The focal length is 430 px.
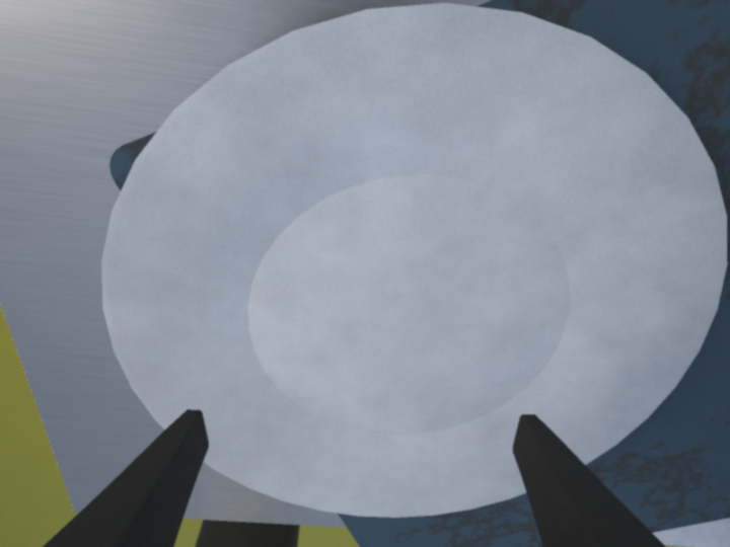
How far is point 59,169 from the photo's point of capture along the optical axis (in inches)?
6.32

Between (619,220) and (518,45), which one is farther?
(619,220)

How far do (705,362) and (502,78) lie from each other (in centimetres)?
18.7

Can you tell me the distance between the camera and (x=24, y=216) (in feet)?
0.556

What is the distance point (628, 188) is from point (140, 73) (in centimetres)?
17.6

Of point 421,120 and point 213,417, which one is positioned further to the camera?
point 213,417

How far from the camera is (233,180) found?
0.151 m

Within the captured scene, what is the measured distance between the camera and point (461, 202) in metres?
0.166

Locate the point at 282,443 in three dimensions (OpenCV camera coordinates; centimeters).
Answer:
(-4.4, 9.0, 22.5)

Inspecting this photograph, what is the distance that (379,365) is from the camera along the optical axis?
208 mm

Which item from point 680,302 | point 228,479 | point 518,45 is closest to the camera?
point 518,45

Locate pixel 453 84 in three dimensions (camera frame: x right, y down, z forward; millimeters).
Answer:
(28, -60, 135)

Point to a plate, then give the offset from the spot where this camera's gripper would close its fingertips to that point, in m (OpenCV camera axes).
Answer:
[414, 256], offset (0.021, -0.042, 0.082)

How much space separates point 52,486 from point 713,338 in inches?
86.34

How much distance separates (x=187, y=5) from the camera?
135 mm

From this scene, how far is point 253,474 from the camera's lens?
22.8cm

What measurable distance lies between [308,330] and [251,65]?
11.2 cm

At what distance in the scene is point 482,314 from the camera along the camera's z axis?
0.634 ft
